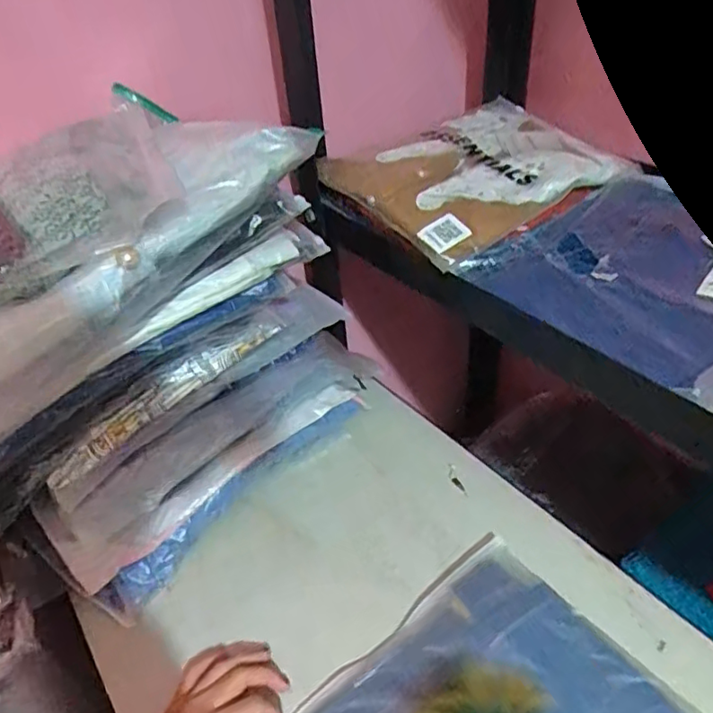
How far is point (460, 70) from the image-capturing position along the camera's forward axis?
91.9cm

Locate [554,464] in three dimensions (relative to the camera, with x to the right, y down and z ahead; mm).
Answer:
(370, 202, 1108)

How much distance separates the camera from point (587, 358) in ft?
3.475

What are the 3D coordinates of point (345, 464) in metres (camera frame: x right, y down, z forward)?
(-0.013, 0.129, 0.708)

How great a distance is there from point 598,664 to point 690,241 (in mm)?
450

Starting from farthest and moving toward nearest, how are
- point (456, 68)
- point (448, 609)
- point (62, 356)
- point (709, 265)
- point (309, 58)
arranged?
point (456, 68), point (309, 58), point (709, 265), point (448, 609), point (62, 356)

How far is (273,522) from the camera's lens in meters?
0.653

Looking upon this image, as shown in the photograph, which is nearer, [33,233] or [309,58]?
[33,233]

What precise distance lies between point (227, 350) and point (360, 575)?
27.6 cm

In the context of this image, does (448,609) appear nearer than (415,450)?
Yes

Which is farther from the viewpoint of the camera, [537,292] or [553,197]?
[553,197]

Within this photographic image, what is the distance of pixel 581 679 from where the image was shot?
492 millimetres

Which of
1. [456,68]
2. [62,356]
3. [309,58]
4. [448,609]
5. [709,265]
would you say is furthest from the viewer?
[456,68]

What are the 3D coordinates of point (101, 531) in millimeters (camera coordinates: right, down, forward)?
(-248, 170, 576)

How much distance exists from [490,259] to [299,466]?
0.327 metres

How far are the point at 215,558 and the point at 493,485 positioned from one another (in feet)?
1.023

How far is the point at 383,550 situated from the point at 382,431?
5.97 inches

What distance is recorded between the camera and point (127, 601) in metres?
0.589

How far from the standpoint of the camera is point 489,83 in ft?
2.885

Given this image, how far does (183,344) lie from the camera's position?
603mm

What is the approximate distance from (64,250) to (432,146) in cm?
46.7

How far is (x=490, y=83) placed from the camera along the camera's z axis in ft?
2.883

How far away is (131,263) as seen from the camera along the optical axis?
0.503m
